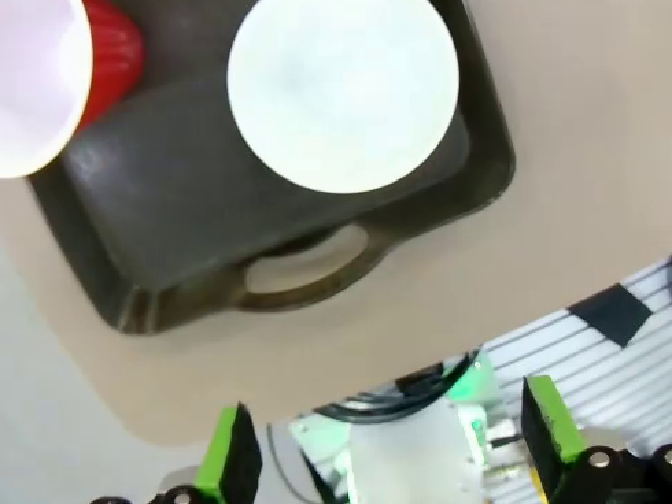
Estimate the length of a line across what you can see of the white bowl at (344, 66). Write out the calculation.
Actual size ≈ 11.2 cm
Edge pixels: (228, 78), (458, 78)
Size in pixels = 458 - 228 = 230 px
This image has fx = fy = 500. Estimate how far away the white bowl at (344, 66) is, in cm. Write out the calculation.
Depth = focal length × actual size / size in pixels = 500 × 11.2 / 230 = 24.3 cm
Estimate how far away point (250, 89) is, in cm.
23.0
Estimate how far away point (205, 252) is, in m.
0.312
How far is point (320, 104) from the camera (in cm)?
23.8
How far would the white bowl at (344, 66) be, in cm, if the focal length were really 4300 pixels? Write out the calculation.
Depth = focal length × actual size / size in pixels = 4300 × 11.2 / 230 = 209.4 cm
